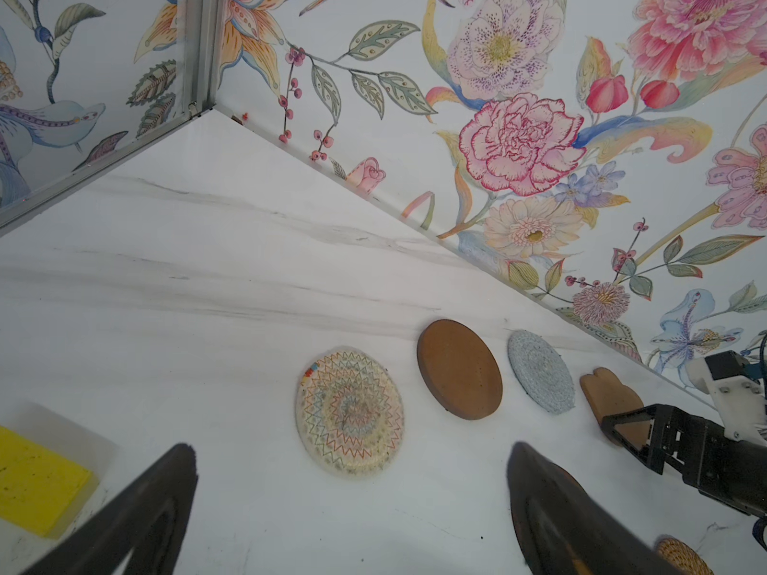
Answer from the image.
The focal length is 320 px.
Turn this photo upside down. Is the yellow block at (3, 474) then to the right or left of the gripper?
right
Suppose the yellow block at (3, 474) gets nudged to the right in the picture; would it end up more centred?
yes
